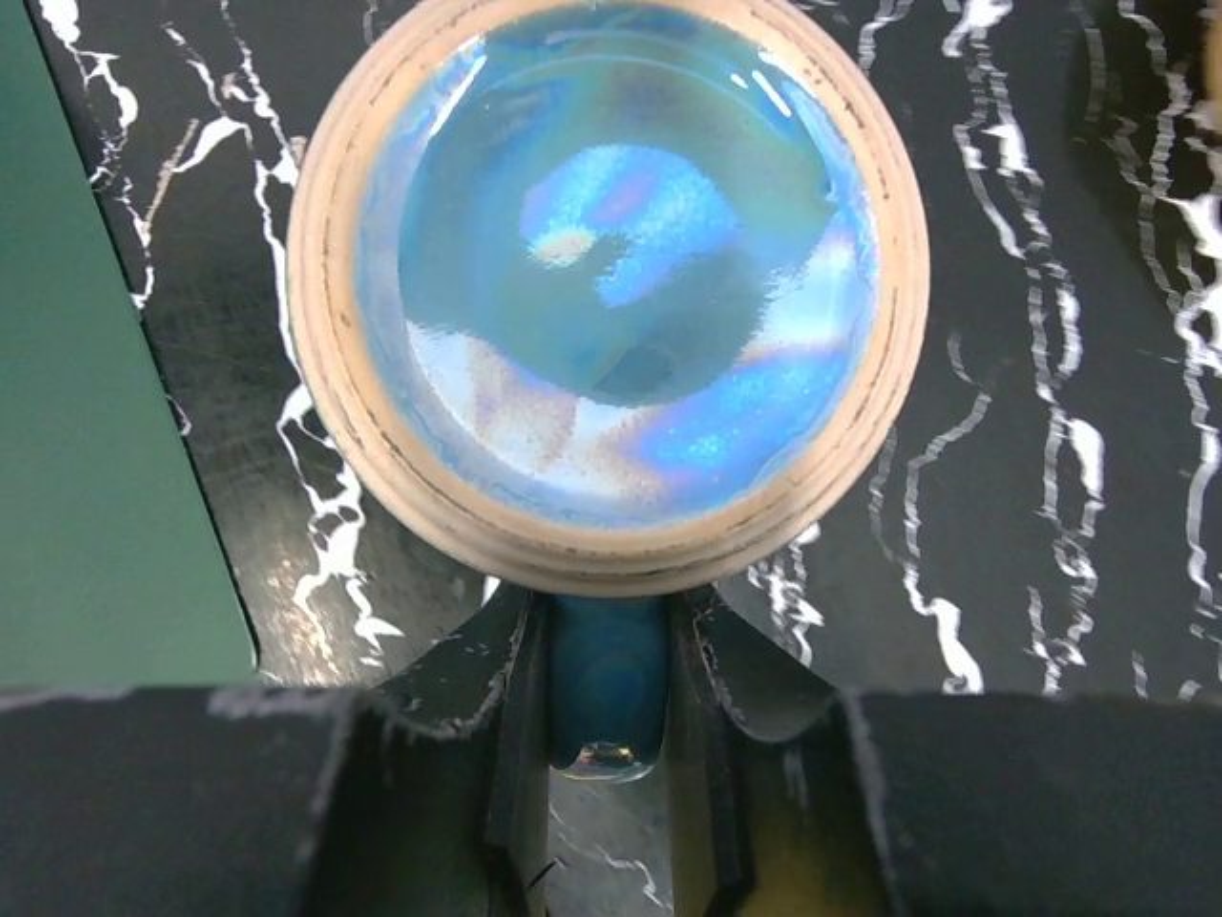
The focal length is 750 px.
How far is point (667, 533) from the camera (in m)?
0.090
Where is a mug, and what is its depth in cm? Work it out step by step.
Location: (608, 247)
Endpoints: (375, 494), (899, 136)
Span in the image = √((899 - 375)² + (494 - 136)²) = 635 px
Real span ≈ 7.7 cm
Depth = focal length × real span / span in the image = 750 × 7.7 / 635 = 9.1 cm
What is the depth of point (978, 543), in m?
0.245
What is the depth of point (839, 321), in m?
0.090
